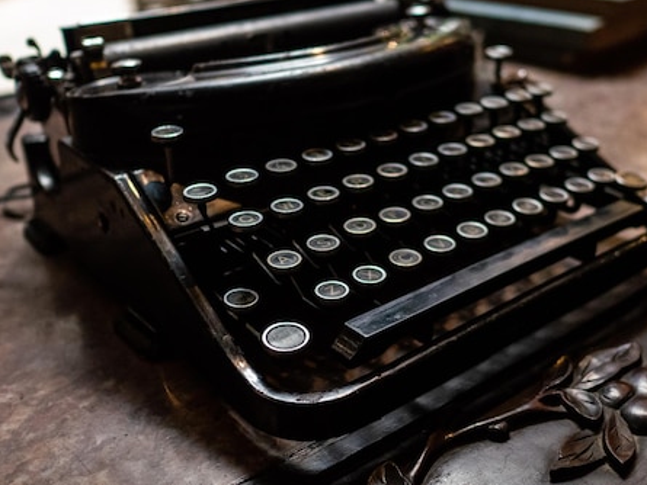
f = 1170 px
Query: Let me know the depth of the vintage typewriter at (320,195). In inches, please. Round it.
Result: about 20 inches
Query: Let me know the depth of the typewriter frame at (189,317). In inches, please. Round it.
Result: about 18 inches
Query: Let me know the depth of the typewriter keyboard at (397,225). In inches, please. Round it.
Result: about 20 inches
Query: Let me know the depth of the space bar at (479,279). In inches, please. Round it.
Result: about 19 inches
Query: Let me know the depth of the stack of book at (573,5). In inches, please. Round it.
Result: about 36 inches
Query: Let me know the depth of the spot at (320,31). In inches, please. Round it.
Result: about 24 inches
